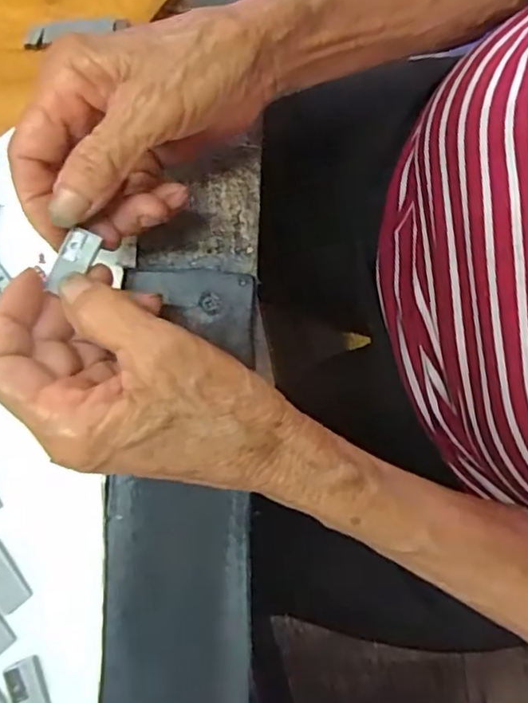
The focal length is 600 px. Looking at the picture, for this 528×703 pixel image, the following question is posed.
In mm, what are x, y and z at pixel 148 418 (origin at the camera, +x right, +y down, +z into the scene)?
(-37, 21, 194)

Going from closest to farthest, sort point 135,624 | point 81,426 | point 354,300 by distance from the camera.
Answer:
point 81,426
point 135,624
point 354,300

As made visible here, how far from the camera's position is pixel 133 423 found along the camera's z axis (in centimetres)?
19.4

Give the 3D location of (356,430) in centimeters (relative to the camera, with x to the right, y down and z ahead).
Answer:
(6.4, 5.4, 44.1)

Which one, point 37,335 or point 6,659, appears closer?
point 37,335

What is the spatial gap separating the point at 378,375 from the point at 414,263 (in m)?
0.149

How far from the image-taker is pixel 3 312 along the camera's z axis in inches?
8.25

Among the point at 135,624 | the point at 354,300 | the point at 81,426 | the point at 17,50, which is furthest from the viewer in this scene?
the point at 354,300

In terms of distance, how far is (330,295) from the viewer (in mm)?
471

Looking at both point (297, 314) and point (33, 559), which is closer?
point (33, 559)

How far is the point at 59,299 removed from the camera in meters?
0.225

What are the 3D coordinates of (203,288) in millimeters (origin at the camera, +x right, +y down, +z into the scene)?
(-27, -29, 266)

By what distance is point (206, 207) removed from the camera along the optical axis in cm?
28.4

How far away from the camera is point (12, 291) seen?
0.705 ft

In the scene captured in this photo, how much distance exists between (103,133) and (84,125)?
0.023 meters

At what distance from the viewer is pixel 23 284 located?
0.218 metres

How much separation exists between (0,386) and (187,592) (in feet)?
0.365

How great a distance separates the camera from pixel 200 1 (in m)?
0.294

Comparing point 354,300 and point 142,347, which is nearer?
point 142,347

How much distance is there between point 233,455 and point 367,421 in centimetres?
25.6

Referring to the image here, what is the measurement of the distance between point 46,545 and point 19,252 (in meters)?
0.130

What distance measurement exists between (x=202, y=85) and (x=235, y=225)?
83 millimetres

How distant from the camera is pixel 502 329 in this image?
0.274m
